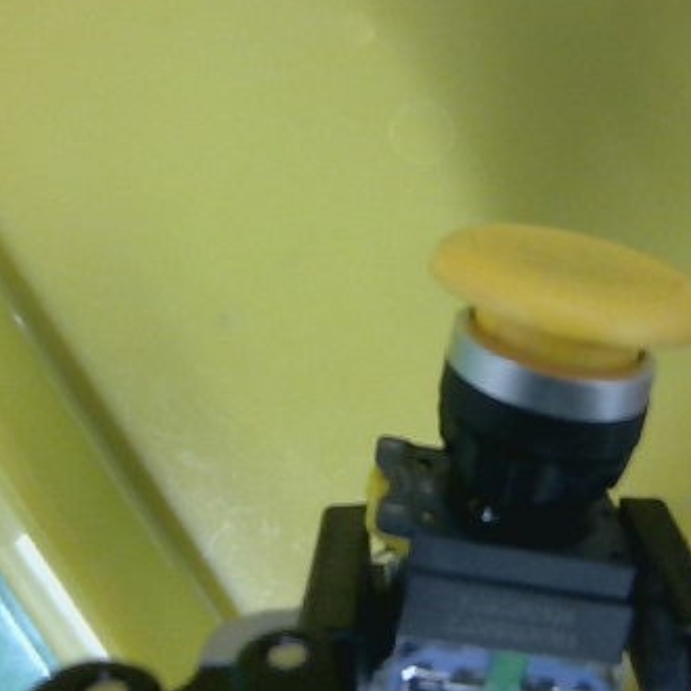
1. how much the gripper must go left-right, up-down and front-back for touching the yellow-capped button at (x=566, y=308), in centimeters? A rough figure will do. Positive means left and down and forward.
(-1, -5, -2)
